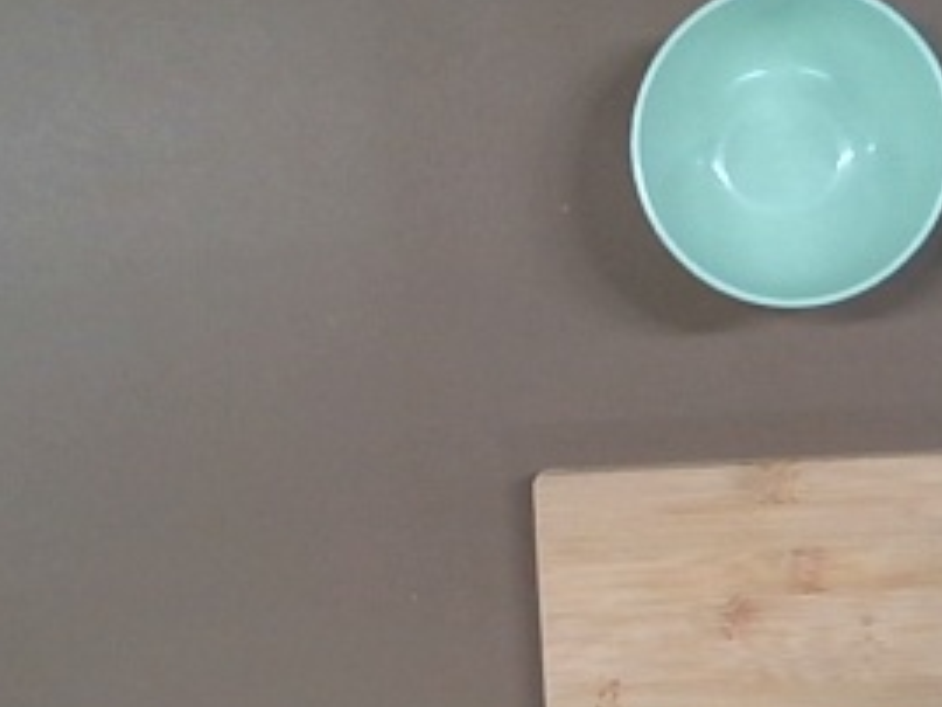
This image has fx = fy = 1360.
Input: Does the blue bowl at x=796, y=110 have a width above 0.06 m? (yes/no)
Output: yes
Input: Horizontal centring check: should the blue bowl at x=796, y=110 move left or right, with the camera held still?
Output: left
